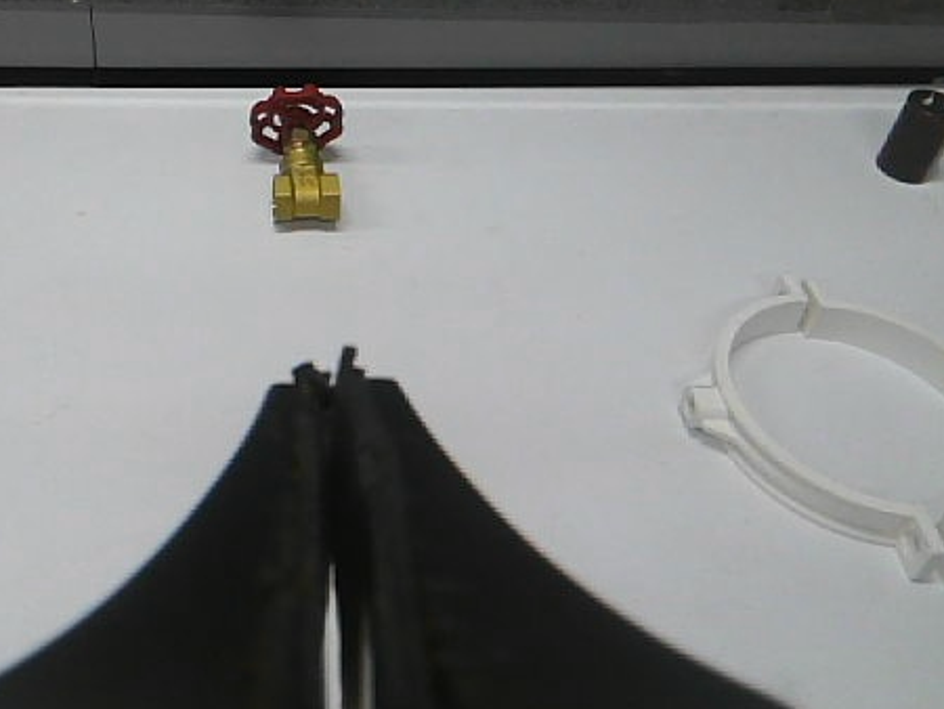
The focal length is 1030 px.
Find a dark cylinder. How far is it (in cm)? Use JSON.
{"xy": [924, 129], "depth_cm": 57.5}
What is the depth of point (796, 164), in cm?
60.4
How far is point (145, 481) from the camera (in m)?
0.407
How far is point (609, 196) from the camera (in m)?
0.571
